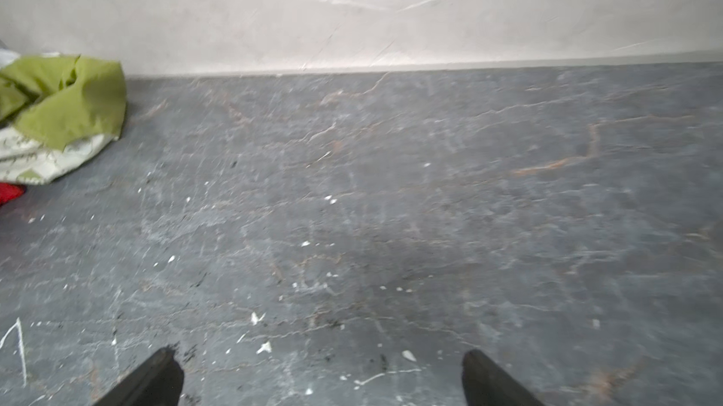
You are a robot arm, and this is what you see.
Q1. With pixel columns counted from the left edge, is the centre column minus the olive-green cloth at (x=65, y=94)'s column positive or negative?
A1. positive

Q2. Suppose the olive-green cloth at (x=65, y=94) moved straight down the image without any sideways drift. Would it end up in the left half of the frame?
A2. yes

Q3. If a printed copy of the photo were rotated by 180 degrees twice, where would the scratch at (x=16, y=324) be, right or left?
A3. left

